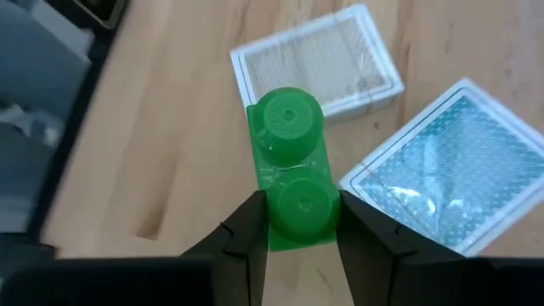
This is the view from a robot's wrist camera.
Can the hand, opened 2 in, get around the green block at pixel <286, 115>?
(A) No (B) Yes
B
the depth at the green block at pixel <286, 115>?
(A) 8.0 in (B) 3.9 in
B
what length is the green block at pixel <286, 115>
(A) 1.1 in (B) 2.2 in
B
